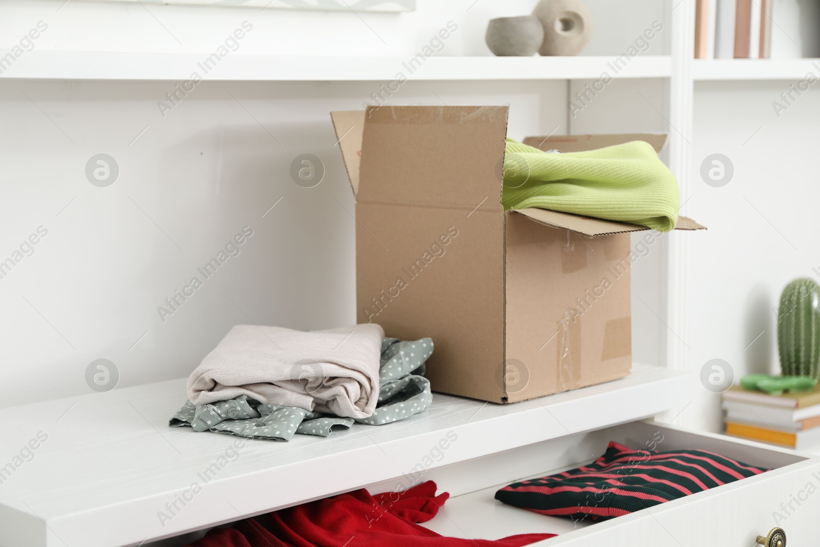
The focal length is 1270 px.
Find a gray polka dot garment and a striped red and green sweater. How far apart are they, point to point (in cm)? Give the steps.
Gray polka dot garment: pixel (291, 419), depth ≈ 167.5 cm
Striped red and green sweater: pixel (626, 481), depth ≈ 183.9 cm
Difference across the image ≈ 48.1 cm
Depth difference = 183.9 - 167.5 = 16.4 cm
Straight-line distance = √(difference across the image² + depth difference²) = √(48.1² + 16.4²) = 50.8 cm
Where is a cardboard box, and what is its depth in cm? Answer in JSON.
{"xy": [482, 257], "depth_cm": 182.3}
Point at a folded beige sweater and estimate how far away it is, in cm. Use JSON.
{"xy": [294, 369], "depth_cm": 169.6}
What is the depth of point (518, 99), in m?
2.413
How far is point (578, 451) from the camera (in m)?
2.208
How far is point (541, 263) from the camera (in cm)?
184.2
